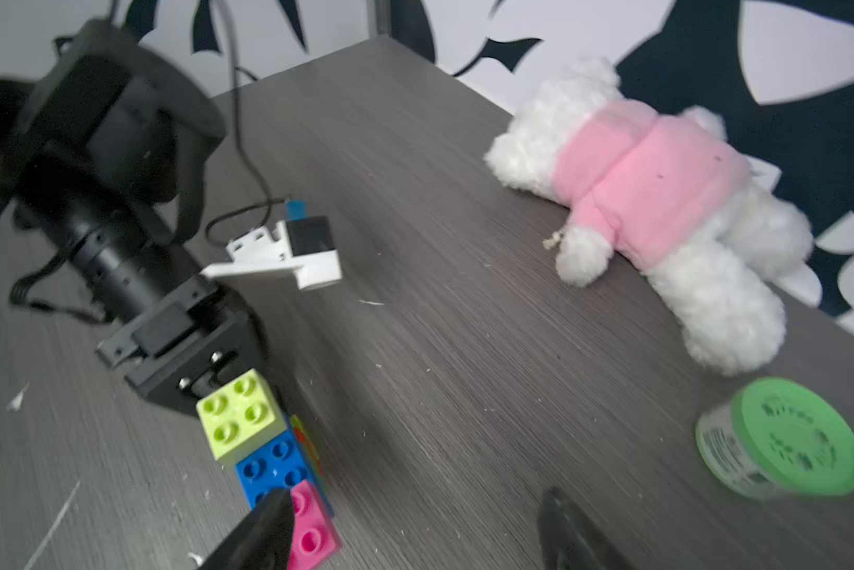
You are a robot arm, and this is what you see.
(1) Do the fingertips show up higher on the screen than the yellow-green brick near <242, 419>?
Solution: No.
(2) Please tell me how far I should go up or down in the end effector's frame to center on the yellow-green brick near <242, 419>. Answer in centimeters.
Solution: It's 3.8 centimeters down.
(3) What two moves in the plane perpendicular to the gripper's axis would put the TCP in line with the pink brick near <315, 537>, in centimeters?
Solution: Go 4.9 centimeters to the left and 6.9 centimeters down.
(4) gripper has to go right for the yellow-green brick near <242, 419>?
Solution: No
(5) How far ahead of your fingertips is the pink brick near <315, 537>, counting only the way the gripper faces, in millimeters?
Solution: The pink brick near <315, 537>: 34 millimeters.
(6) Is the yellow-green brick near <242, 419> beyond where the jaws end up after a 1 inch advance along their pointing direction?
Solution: Yes
